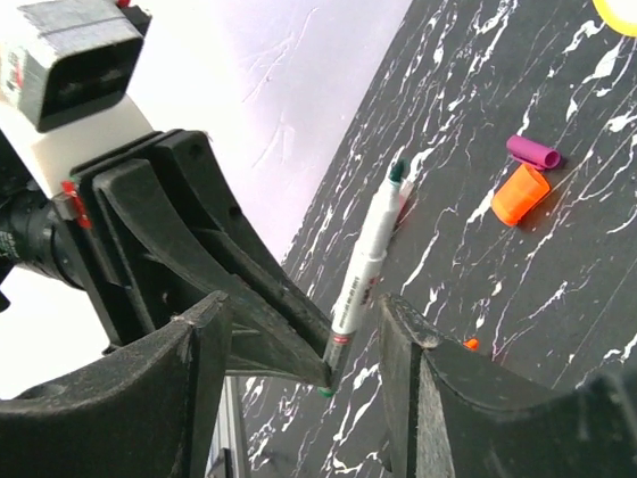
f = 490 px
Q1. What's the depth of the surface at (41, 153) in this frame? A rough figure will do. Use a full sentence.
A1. The estimated depth of the surface at (41, 153) from the camera is 7 inches.

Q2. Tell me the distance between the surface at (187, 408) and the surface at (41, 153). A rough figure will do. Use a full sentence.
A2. A straight line from the surface at (187, 408) to the surface at (41, 153) would be 5 inches long.

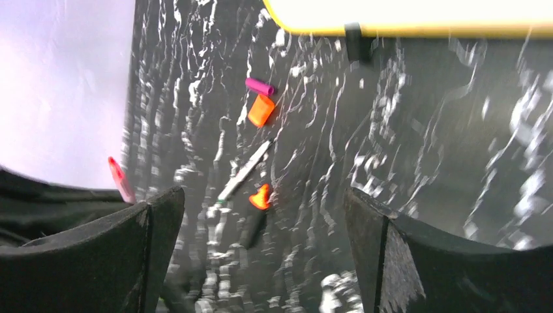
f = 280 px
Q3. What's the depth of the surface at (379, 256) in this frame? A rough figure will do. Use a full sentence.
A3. The estimated depth of the surface at (379, 256) from the camera is 4 inches.

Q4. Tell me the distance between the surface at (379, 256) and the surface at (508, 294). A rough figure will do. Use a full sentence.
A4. A straight line from the surface at (379, 256) to the surface at (508, 294) would be 2 inches long.

